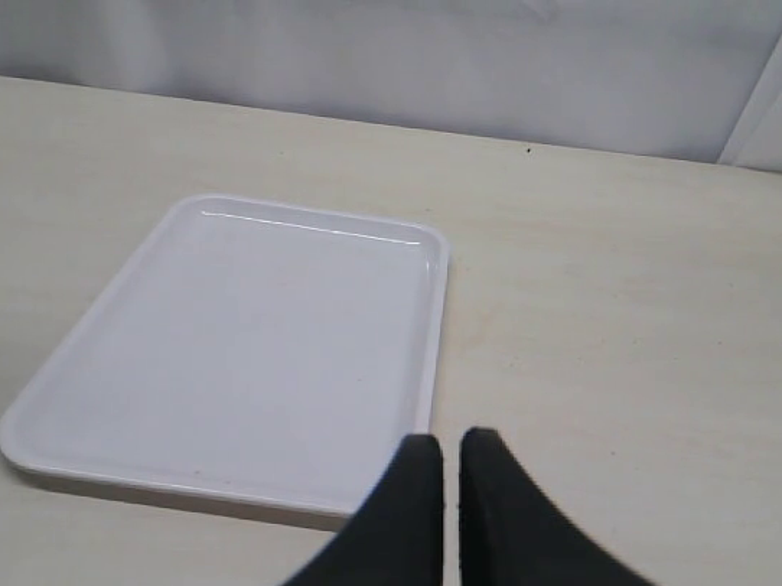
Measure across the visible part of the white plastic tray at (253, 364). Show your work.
True span ≈ 19.9 cm
Opposite edges: (75, 326), (434, 378)
Apparent span = √((434 - 75)² + (378 - 326)²) = 363 px
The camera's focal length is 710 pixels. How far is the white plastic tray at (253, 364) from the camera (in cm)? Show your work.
Distance = focal length × true span / apparent span = 710 × 19.9 / 363 = 38.9 cm
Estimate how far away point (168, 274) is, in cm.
45.5
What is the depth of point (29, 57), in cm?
69.7
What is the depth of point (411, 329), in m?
0.44
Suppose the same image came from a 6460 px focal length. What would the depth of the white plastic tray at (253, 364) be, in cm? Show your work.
Distance = focal length × true span / apparent span = 6460 × 19.9 / 363 = 354.1 cm
